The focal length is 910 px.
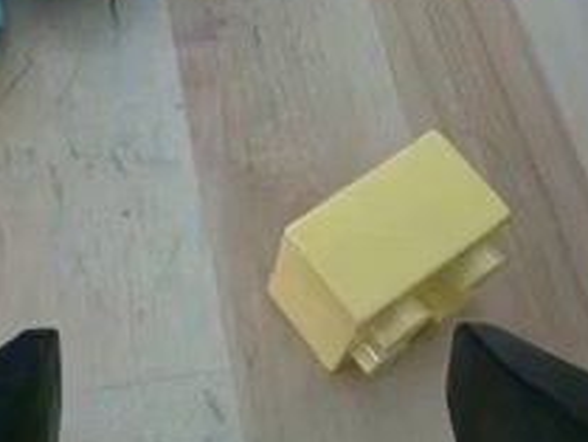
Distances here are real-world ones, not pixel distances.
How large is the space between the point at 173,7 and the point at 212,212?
4.9 centimetres

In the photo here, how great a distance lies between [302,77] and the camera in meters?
0.191

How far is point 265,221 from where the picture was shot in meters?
0.177

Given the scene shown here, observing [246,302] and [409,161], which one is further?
[246,302]

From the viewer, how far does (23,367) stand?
8.9 centimetres

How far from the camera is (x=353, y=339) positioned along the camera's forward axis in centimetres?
14.7

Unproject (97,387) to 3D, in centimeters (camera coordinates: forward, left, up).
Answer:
(16.1, 3.5, -3.0)

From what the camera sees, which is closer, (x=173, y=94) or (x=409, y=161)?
(x=409, y=161)

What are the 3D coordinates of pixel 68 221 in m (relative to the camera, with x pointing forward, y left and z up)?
(0.173, 0.044, 0.000)

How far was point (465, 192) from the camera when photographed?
14.9 centimetres

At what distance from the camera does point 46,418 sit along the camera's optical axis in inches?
3.67

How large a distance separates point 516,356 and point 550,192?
3.71 inches

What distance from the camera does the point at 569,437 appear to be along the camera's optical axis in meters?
0.082

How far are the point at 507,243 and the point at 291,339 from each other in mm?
47

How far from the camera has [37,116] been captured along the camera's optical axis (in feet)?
0.593

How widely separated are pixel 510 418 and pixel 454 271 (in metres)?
0.056

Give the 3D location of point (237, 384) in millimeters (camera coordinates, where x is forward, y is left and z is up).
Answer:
(164, 11, -29)

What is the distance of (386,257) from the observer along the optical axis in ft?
0.469

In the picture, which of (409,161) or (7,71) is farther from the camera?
(7,71)

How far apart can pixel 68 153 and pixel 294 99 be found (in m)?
0.047

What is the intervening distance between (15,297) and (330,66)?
8.0 centimetres
